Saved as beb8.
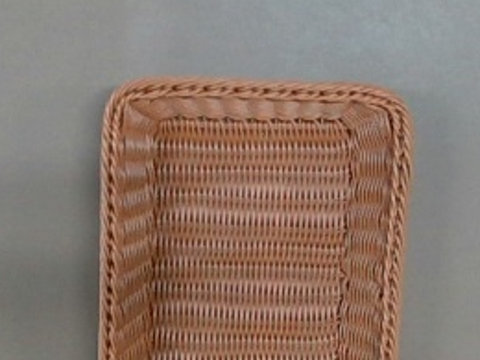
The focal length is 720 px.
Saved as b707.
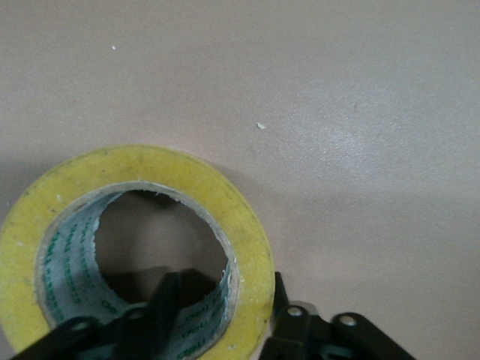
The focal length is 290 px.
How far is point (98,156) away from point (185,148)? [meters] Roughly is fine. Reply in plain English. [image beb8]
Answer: Best guess: 0.08 m.
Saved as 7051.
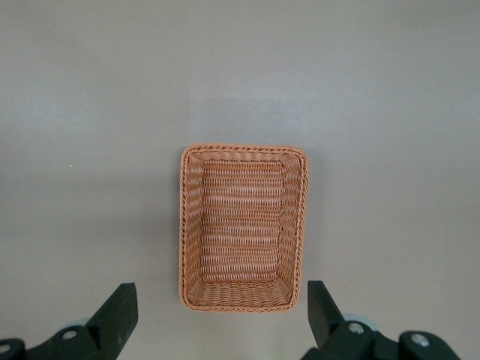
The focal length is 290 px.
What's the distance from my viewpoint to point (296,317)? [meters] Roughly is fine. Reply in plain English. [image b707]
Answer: Close to 0.11 m.
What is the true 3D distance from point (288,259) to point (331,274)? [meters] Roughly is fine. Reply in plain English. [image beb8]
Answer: Just about 0.04 m.
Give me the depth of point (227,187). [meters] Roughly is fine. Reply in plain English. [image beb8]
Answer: I'd estimate 0.63 m.
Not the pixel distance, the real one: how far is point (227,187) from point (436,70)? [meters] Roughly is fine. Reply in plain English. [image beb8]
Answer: It's about 0.21 m.
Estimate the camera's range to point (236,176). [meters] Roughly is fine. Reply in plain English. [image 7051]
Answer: About 0.61 m from the camera.
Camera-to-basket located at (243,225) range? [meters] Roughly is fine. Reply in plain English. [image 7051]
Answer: Maybe 0.63 m.
